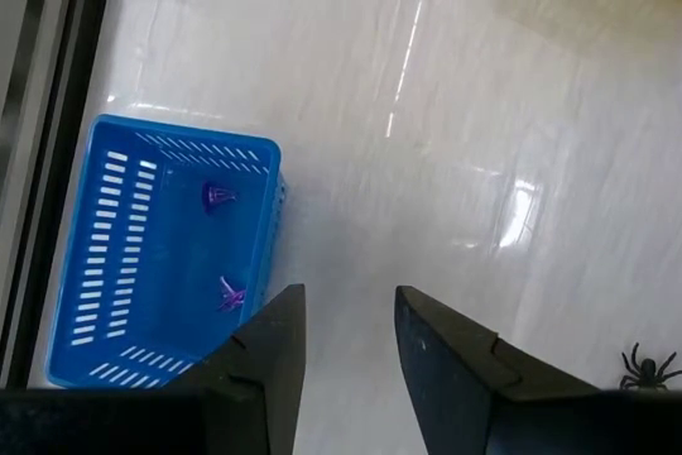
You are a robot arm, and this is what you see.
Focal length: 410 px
1. Should someone push the black toy spider at pixel (652, 378) leftward, as the camera sees it, to bring it within the gripper's reach?
yes
2. If you stood in front of the camera facing into its lens, which hand would be on the side of the blue basket at pixel (143, 320): left or right?
right
